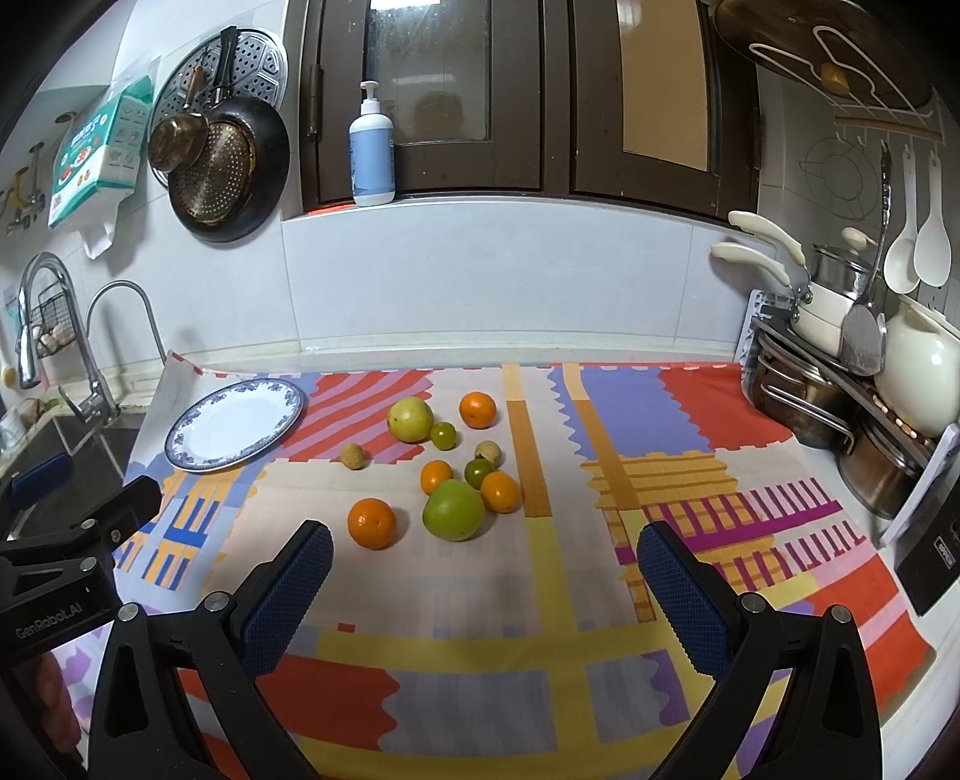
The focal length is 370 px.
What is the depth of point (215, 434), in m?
0.405
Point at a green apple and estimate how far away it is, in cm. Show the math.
Pixel: (453, 509)
Endpoints: (436, 536), (472, 487)
Apparent size = √((472 - 436)² + (536 - 487)²) = 61 px
True size ≈ 4.8 cm
Distance from the camera = focal length · true size / apparent size = 370 · 4.8 / 61 = 29.1 cm
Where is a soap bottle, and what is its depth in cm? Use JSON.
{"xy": [372, 150], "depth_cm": 37.5}
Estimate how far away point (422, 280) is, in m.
0.476
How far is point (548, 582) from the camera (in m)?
0.257
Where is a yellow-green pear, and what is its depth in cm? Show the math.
Pixel: (409, 420)
Endpoints: (403, 442), (418, 397)
Apparent size = √((418 - 403)² + (442 - 397)²) = 47 px
True size ≈ 5.0 cm
Distance from the camera = focal length · true size / apparent size = 370 · 5.0 / 47 = 39.4 cm
